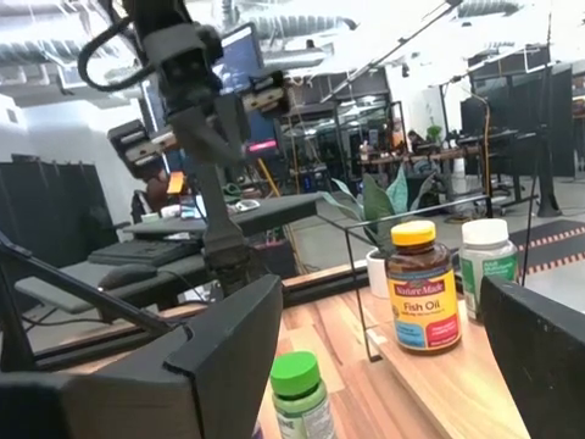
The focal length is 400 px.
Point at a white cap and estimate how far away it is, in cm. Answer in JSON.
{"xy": [485, 232], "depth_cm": 44.6}
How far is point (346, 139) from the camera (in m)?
4.959
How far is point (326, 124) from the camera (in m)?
4.904
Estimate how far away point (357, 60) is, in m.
4.933
